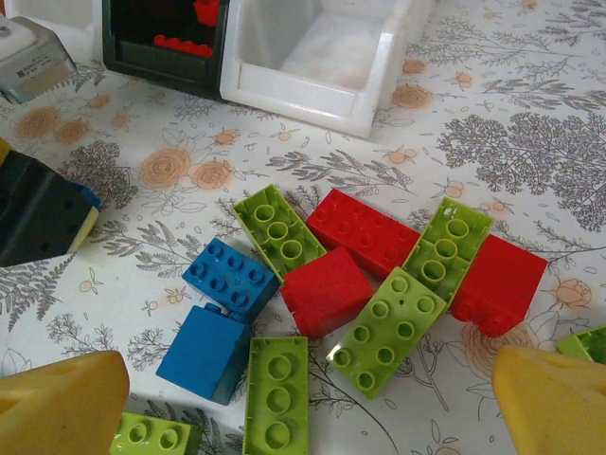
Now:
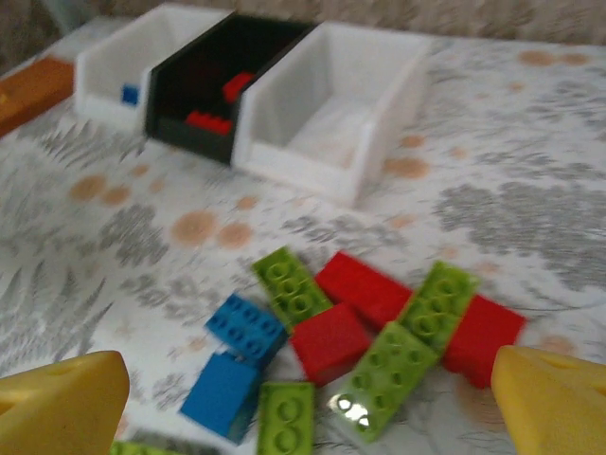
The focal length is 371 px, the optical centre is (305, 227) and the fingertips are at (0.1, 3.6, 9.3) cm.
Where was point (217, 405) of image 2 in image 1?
[201, 364]
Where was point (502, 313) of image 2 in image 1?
[518, 255]
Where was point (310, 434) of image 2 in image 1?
[305, 392]
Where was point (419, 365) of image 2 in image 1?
[428, 314]
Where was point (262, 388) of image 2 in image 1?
[251, 342]
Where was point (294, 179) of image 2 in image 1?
[294, 106]
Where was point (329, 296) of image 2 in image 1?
[324, 240]
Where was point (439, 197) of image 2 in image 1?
[444, 130]
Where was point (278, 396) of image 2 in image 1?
[270, 352]
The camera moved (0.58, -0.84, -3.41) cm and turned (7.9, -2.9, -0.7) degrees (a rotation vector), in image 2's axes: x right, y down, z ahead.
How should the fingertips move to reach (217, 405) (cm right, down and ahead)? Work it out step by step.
Match in image 1: (201, 364)
Lens distortion: small
Corrected for the turn = (201, 364) rotated by (-7.9, 2.9, 0.7) degrees = (213, 422)
Shift in y = 422 - 405 = 17 px
Pixels from centre = 422 - 227 = 195 px
Depth = (focal length × move down - pixels from centre × move ahead) / shift = (371 × (-0.84) - 195 × (-3.41)) / 17 = (-311.64 - (-664.95)) / 17 = 353.31 / 17 = 20.8 cm
Right of the camera = (x - centre x) × depth / focal length = (217 - 305) × 20.8 / 371 = -4.9 cm
Down from the camera = (y - centre y) × depth / focal length = (405 - 227) × 20.8 / 371 = 10.0 cm
From the fingertips = (right, down, depth) - fingertips = (-4.9, 10.0, 20.8) - (0.1, 3.6, 9.3) = (-5.0, 6.4, 11.5) cm
Between the fingers? no
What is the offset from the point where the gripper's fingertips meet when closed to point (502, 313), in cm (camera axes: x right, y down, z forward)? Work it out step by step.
Match in image 1: (518, 255)
Lens distortion: small
Corrected for the turn = (518, 255) rotated by (-7.9, 2.9, 0.7) degrees = (548, 312)
Shift in x = 548 - 502 = 46 px
Pixels from centre = 548 - 305 = 243 px
Depth = (focal length × move right - pixels from centre × move ahead) / shift = (371 × 0.58 - 243 × (-3.41)) / 46 = (215.18 - (-828.63)) / 46 = 1043.81 / 46 = 22.7 cm
Right of the camera = (x - centre x) × depth / focal length = (502 - 305) × 22.7 / 371 = 12.1 cm
Down from the camera = (y - centre y) × depth / focal length = (313 - 227) × 22.7 / 371 = 5.3 cm
From the fingertips = (right, down, depth) - fingertips = (12.1, 5.3, 22.7) - (0.1, 3.6, 9.3) = (12.0, 1.7, 13.4) cm
Between the fingers? no
